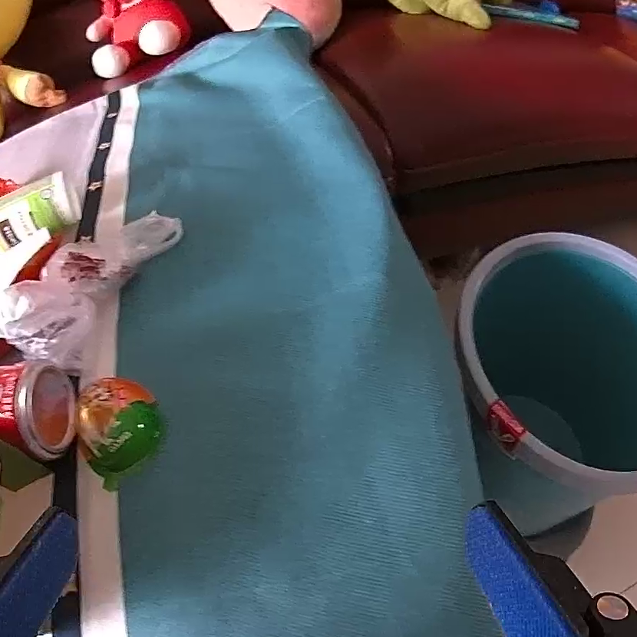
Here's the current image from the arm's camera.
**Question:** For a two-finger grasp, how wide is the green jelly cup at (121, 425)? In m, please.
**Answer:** 0.048 m, roughly.

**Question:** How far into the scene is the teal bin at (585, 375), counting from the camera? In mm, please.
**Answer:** 428 mm from the camera.

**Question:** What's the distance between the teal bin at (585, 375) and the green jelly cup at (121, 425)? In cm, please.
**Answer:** Estimated: 46.0 cm.

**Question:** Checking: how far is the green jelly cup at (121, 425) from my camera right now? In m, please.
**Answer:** It's roughly 0.234 m from the lens.

